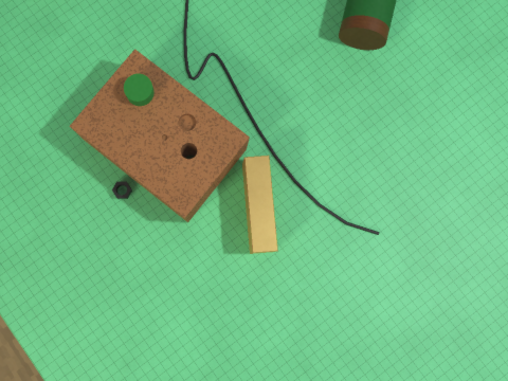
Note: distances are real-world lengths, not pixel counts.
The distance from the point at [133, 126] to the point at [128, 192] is 8.5 cm.
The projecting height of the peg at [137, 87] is 1.7 cm.
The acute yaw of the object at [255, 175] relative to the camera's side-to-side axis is 85°.
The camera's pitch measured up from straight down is 9°.
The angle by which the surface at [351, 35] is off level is 90°.
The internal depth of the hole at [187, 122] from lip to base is 0.6 cm.
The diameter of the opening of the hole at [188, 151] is 1.8 cm.
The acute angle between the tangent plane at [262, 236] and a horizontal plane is 0°.
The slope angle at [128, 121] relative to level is 0°.
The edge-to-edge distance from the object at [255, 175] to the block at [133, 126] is 0.7 cm.
